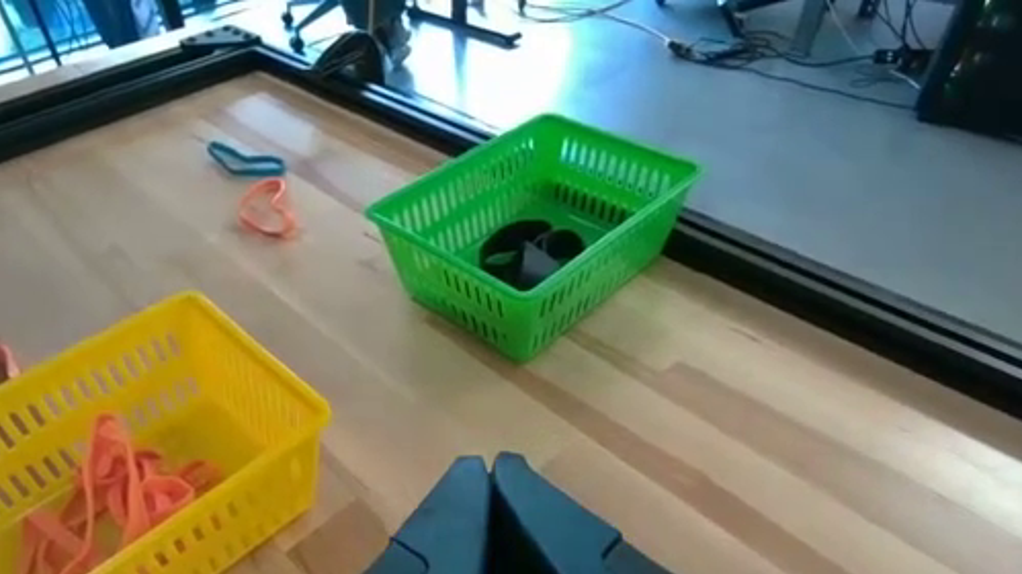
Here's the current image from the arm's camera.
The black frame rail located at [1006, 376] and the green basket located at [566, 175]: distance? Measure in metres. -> 0.245 m
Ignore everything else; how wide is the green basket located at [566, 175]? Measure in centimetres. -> 16.1 cm
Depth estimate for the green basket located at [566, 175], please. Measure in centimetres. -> 41.7 cm
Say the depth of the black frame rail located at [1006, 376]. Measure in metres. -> 0.292 m
